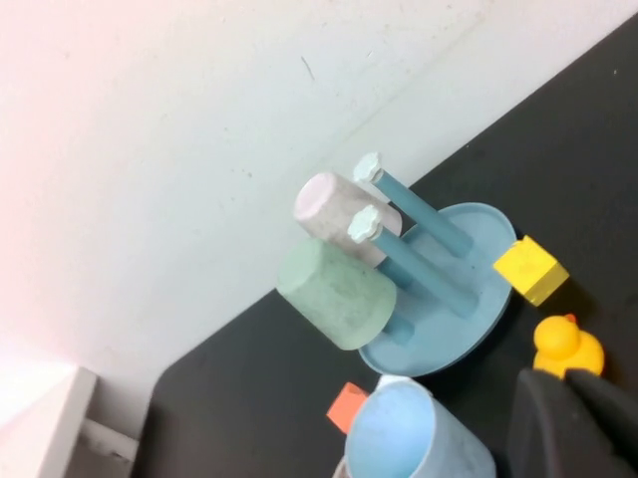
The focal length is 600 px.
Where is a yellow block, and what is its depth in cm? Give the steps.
Location: (532, 271)
Edge pixels: (510, 249), (552, 291)
Span in the image = sqrt((552 - 510)**2 + (291 - 249)**2) = 59 px
True span ~ 3.9 cm
Distance = focal length * true span / span in the image = 600 * 3.9 / 59 = 39.7 cm
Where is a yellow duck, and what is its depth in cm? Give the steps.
Location: (565, 348)
Edge pixels: (536, 346), (601, 346)
Span in the image = 601 - 536 = 65 px
True span ~ 3.6 cm
Distance = focal length * true span / span in the image = 600 * 3.6 / 65 = 33.2 cm
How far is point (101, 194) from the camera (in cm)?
64.7
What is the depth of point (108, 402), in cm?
91.4
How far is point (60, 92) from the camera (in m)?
0.566
